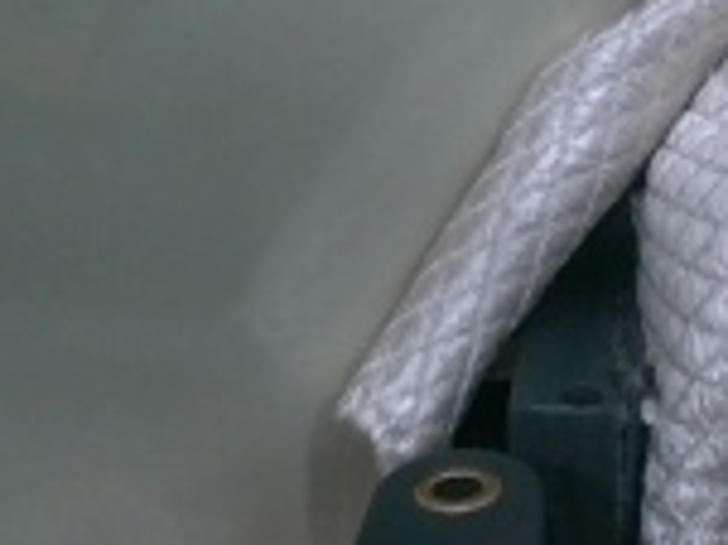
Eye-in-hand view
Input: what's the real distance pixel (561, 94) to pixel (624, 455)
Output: Approx. 2.8 centimetres
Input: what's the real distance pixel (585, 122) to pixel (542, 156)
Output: Approx. 0.4 centimetres
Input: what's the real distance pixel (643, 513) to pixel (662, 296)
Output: Approx. 1.7 centimetres
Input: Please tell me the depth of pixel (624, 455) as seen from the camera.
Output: Approx. 7.5 centimetres
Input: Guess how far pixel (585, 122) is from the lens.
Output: Approx. 8.0 centimetres
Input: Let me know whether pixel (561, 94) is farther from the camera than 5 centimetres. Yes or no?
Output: Yes
